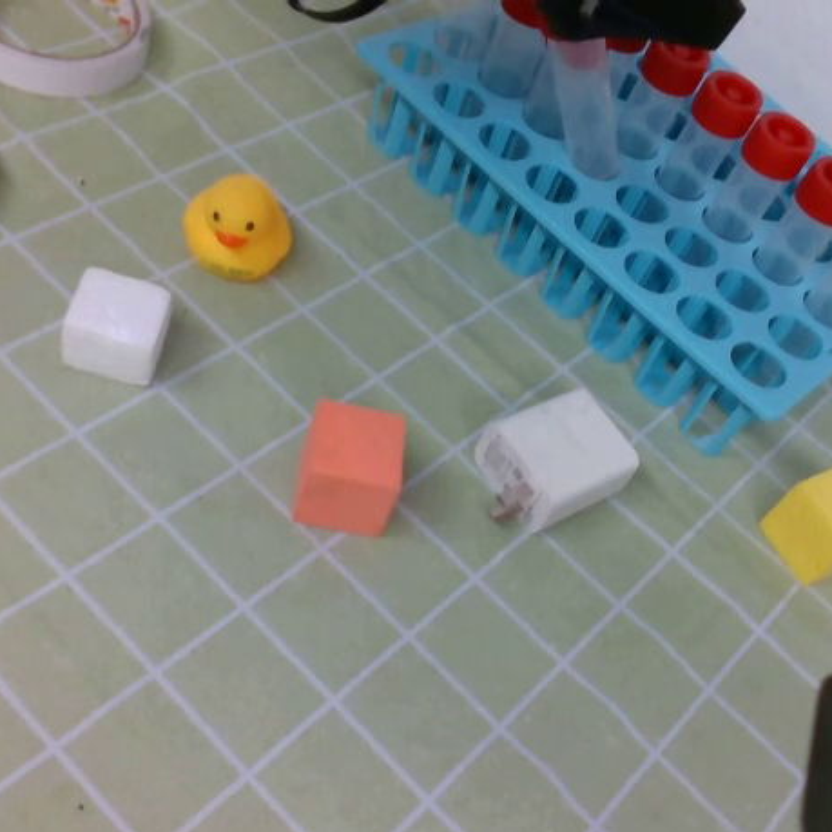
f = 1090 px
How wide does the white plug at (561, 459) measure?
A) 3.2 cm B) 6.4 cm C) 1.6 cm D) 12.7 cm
B)
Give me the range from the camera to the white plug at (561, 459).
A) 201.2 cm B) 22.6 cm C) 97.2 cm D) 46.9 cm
D)
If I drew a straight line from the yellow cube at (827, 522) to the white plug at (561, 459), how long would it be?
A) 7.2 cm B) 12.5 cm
B)
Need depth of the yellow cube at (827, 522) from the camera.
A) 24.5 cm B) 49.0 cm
B)
